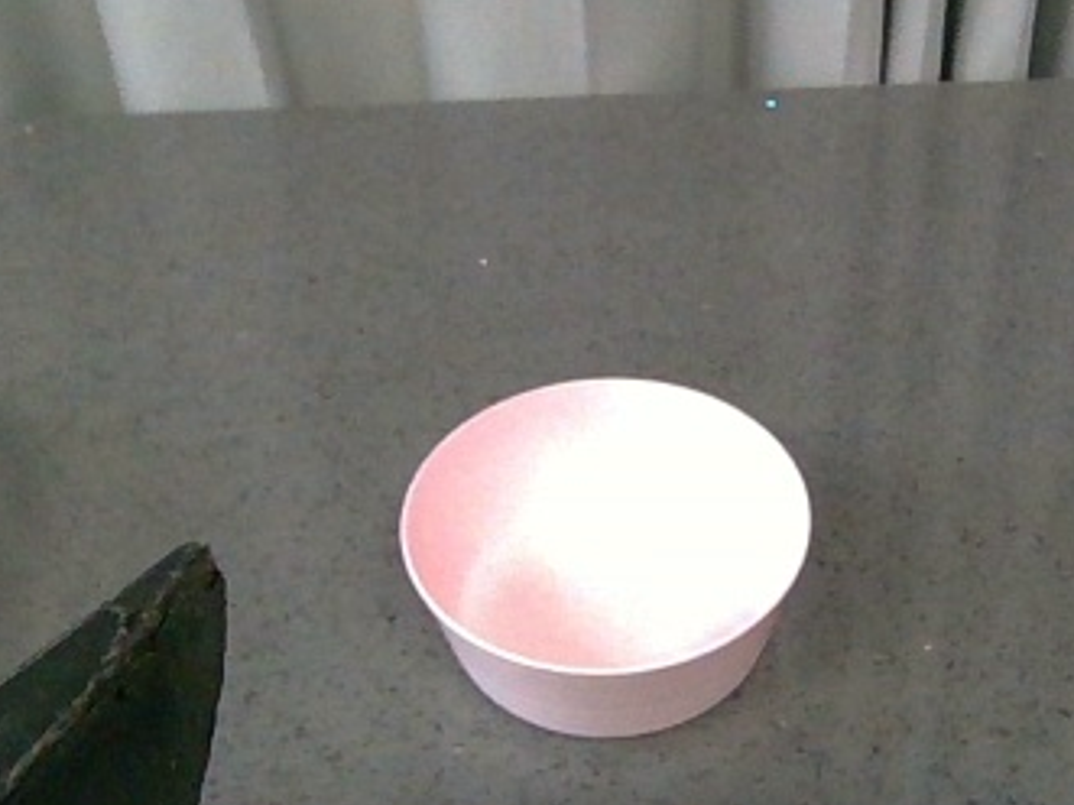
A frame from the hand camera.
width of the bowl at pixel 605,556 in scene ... 12 centimetres.
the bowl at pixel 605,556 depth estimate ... 43 centimetres.
